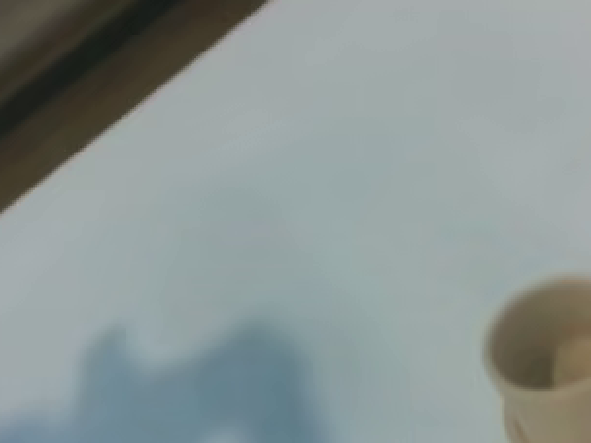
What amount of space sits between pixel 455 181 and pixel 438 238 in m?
0.04

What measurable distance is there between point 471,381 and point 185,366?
168mm

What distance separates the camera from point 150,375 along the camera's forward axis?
62.5cm

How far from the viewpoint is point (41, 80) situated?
99.62 inches

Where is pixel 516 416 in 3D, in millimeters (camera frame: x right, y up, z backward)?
(92, -81, -487)

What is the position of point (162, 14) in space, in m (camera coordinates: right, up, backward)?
(-0.284, 0.440, -2.591)

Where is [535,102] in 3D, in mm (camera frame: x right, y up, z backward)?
(124, 62, -619)

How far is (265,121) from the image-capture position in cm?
73.1

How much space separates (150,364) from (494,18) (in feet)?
0.91

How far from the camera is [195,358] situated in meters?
0.62

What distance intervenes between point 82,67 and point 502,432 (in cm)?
218.1

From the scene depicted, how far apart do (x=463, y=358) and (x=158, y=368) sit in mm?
179

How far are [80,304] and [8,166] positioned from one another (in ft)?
6.06

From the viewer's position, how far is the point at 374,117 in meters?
0.68

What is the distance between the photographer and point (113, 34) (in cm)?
256.2

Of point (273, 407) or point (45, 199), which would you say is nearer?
point (273, 407)

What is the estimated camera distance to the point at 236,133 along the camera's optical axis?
2.423 feet

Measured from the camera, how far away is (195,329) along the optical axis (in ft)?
2.08

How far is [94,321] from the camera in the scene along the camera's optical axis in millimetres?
679

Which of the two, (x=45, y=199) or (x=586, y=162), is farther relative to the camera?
(x=45, y=199)
